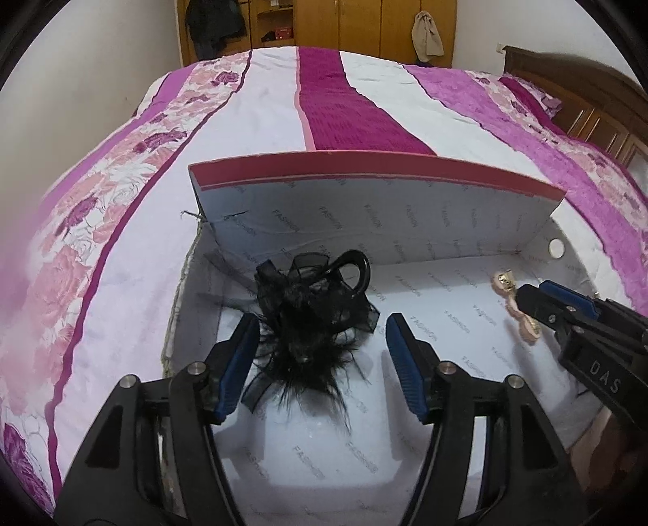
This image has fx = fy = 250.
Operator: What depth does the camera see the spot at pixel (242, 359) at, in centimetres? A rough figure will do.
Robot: In camera coordinates, the spot at pixel (242, 359) has a depth of 9 cm.
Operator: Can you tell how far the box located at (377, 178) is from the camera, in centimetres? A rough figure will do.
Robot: The box located at (377, 178) appears at a camera distance of 12 cm.
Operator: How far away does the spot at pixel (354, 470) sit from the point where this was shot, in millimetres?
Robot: The distance from the camera to the spot at pixel (354, 470) is 86 mm.
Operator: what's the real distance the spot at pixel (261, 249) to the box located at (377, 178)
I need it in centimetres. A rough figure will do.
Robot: The Euclidean distance from the spot at pixel (261, 249) to the box located at (377, 178) measures 8 cm.
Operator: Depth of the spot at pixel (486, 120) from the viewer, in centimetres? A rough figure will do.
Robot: Measured from the camera, the spot at pixel (486, 120) is 54 cm away.
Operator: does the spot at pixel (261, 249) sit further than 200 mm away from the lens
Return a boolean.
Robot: False
